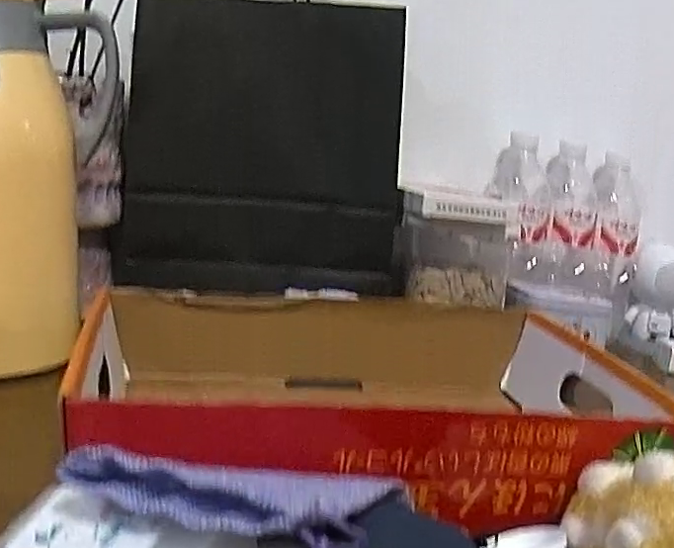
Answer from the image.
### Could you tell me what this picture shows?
An empty open cardboard box with a red front sits on a cluttered surface, with a yellow jug, a black bag, a clear container and plastic bottles around it and a purple cloth in front.

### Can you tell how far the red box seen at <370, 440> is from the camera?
12.5 inches

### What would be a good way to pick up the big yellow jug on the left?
By its grey handle, keeping it upright

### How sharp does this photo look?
Somewhat blurry and grainy

